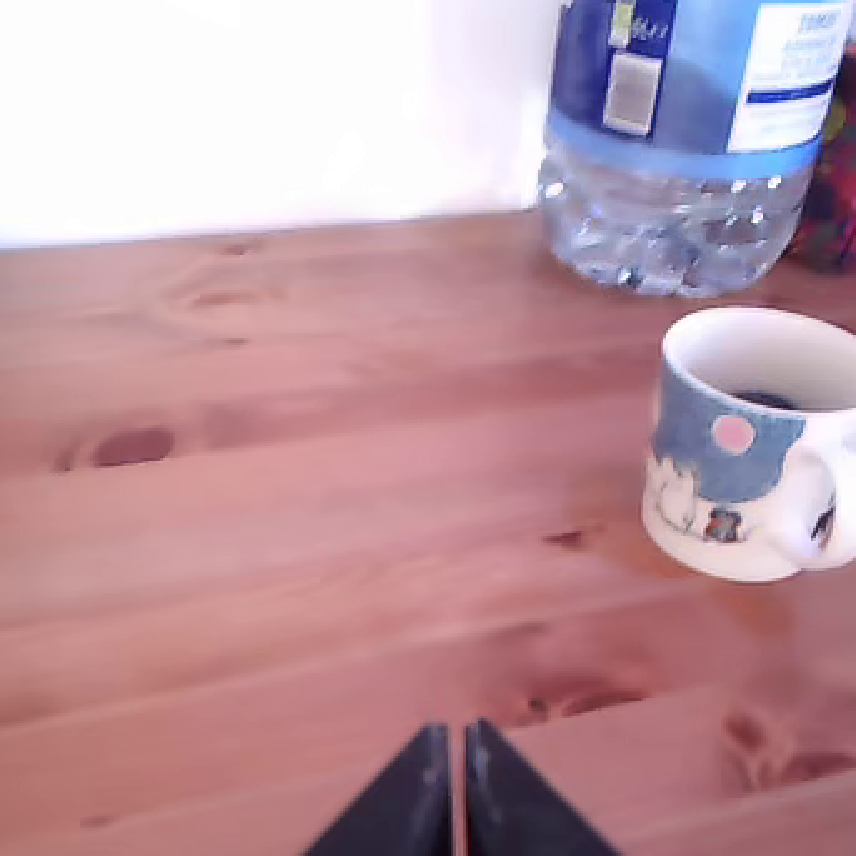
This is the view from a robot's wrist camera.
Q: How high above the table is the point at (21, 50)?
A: about 10.7 centimeters
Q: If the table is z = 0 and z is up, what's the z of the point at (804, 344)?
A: about 7.3 centimeters
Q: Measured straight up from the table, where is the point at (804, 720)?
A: about 0.0 centimeters
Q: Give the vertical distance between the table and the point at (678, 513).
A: about 2.3 centimeters
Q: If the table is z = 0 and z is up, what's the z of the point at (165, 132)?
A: about 6.1 centimeters
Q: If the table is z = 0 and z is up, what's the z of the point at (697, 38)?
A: about 14.3 centimeters
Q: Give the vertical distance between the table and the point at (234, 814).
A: about 0.0 centimeters
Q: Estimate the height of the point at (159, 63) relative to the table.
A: about 9.9 centimeters
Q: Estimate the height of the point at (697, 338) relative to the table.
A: about 7.4 centimeters
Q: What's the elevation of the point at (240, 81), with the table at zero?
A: about 8.7 centimeters
